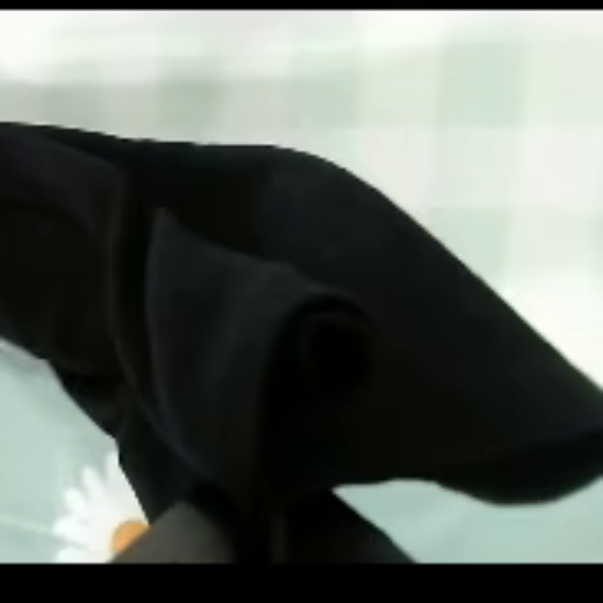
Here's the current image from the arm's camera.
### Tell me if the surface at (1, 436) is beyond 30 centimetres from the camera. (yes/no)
Yes.

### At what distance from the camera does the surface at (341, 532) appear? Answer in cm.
14.2 centimetres.

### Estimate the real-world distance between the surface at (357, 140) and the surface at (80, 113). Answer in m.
0.175 metres.

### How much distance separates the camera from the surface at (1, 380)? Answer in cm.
47.9 centimetres.

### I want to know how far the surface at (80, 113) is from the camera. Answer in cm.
45.6 centimetres.

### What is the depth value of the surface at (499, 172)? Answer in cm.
37.7 centimetres.

